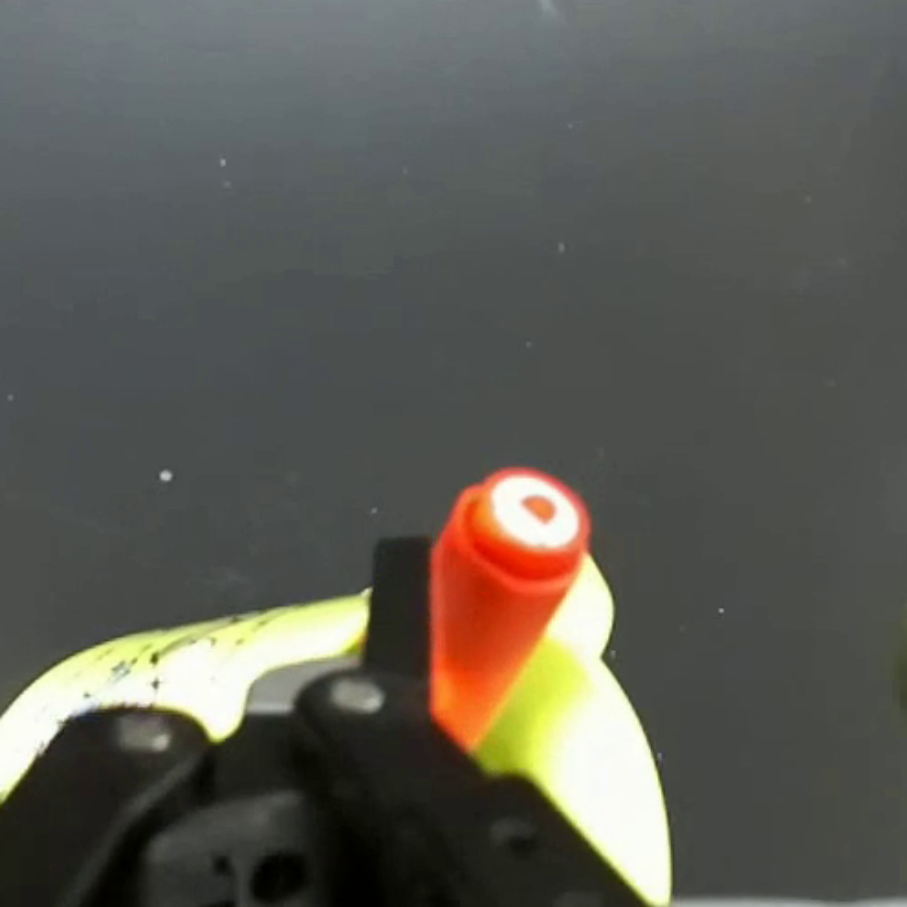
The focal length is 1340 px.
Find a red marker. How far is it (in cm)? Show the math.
Pixel: (508, 554)
Opposite edges: (431, 568), (542, 632)
Size in pixels = sqrt((542 - 431)**2 + (632 - 568)**2) = 128 px
True size ~ 1.6 cm
Depth = focal length * true size / size in pixels = 1340 * 1.6 / 128 = 16.8 cm
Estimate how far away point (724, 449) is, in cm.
40.7
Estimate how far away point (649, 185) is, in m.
0.405
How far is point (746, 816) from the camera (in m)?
0.385
